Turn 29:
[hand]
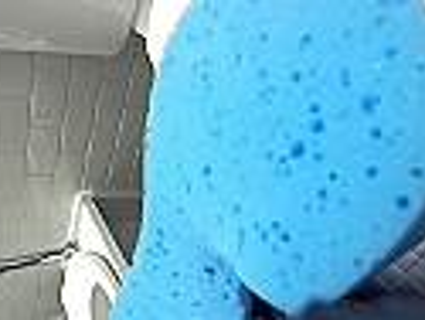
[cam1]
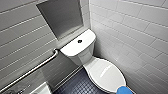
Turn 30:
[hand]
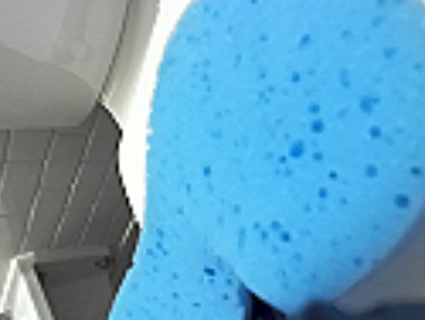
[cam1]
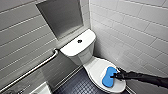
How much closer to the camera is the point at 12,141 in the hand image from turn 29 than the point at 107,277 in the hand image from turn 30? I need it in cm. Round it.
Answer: 27 cm
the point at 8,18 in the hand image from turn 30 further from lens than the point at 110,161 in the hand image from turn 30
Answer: no
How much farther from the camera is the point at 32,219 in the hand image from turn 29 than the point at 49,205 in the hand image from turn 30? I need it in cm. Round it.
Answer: 18 cm
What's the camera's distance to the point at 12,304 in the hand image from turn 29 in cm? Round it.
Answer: approx. 107 cm
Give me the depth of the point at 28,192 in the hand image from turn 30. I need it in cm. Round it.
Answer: approx. 69 cm
